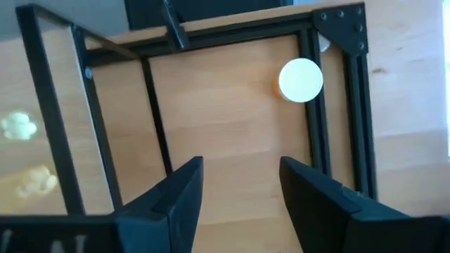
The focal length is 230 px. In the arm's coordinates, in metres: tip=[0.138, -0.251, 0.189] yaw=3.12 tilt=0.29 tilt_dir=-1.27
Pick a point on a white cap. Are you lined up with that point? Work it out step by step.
White cap: at (300, 78)
Spot straight below the gripper: (245, 126)
Gap right in the image ~ 0.057 m
Gap up in the image ~ 0.056 m
Image right, in the arm's axes = (cos(yaw), sin(yaw)) = (cos(3.12), sin(3.12)) = (-1.000, 0.022)
Image up, in the arm's axes = (-sin(yaw), cos(yaw)) = (-0.022, -1.000)
Move = gap right * image right + gap up * image up = 0.057 * (-1.000, 0.022) + 0.056 * (-0.022, -1.000) = (-0.058, -0.055) m
Target = tip + move = (0.138, -0.251) + (-0.058, -0.055) = (0.080, -0.306) m
Distance to move = sqrt((-0.058)**2 + (-0.055)**2) = 0.080 m
Lined up (within 0.02 m)? 0.080 >= 0.02, so no
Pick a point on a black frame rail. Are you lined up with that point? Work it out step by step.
Black frame rail: at (338, 21)
Spot straight below the gripper: (245, 126)
Gap right in the image ~ 0.108 m
Gap up in the image ~ 0.127 m
Image right, in the arm's axes = (cos(yaw), sin(yaw)) = (cos(3.12), sin(3.12)) = (-1.000, 0.022)
Image up, in the arm's axes = (-sin(yaw), cos(yaw)) = (-0.022, -1.000)
Move = gap right * image right + gap up * image up = 0.108 * (-1.000, 0.022) + 0.127 * (-0.022, -1.000) = (-0.111, -0.125) m
Target = tip + move = (0.138, -0.251) + (-0.111, -0.125) = (0.027, -0.376) m
Distance to move = sqrt((-0.111)**2 + (-0.125)**2) = 0.167 m
Lined up (within 0.02 m)? 0.167 >= 0.02, so no
